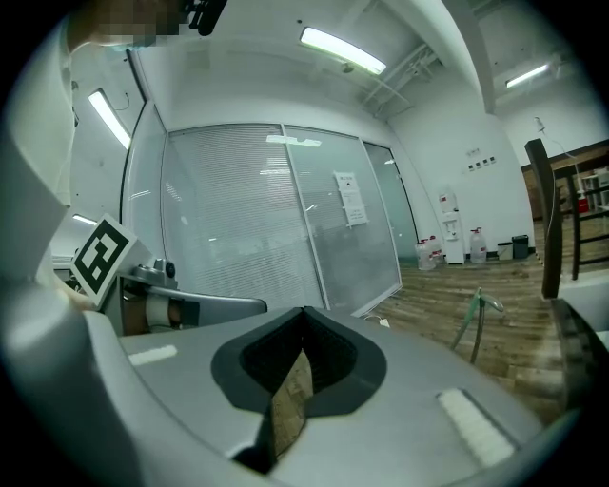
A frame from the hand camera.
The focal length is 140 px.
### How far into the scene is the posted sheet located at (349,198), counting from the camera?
1.64 meters

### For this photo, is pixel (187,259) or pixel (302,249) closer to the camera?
Pixel (187,259)

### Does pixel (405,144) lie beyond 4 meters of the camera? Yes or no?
No

